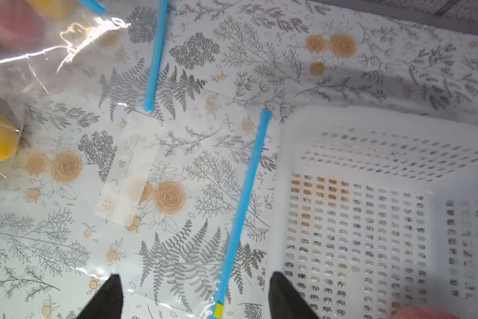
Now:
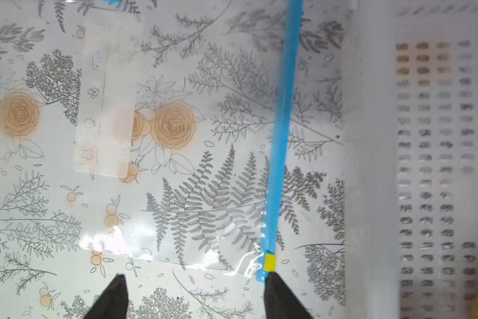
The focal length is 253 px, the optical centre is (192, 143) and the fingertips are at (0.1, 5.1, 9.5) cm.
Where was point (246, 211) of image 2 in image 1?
[208, 269]
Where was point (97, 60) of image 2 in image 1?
[129, 143]
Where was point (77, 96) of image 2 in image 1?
[110, 163]
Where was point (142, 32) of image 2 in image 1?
[162, 132]
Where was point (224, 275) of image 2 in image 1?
[185, 315]
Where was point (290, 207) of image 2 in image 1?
[239, 272]
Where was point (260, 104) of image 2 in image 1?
[229, 196]
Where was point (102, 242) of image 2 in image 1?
[101, 271]
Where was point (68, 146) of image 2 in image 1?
[95, 195]
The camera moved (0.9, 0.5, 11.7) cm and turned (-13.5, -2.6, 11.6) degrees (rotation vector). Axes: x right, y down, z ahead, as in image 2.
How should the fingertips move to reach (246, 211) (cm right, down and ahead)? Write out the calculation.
Match in image 1: (208, 269)
Lens distortion: small, but non-square pixels can throw off triangulation
Depth ≈ 22.2 cm
Right of the camera ≈ 4.7 cm
Down from the camera ≈ 5.6 cm
From the fingertips = (right, down, depth) - fingertips = (4.7, 5.6, 22.2) - (0.1, 5.1, 9.5) = (4.6, 0.5, 12.7) cm
Between the fingers? no
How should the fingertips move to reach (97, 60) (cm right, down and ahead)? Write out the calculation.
Match in image 1: (129, 143)
Lens distortion: small
Corrected for the turn = (129, 143) rotated by (13.5, 2.6, -11.6) degrees = (135, 95)
Shift in x = 135 - 97 = 38 px
Pixels from centre = 135 - 192 = -57 px
Depth = (focal length · move right - pixels from centre · move ahead) / shift = (253 · 0.9 - (-57) · 11.7) / 38 = (227.7 - (-666.9)) / 38 = 894.6 / 38 = 23.5 cm
Right of the camera ≈ -9.0 cm
Down from the camera ≈ -7.2 cm
From the fingertips = (right, down, depth) - fingertips = (-9.0, -7.2, 23.5) - (0.1, 5.1, 9.5) = (-9.1, -12.3, 14.0) cm
Between the fingers? no
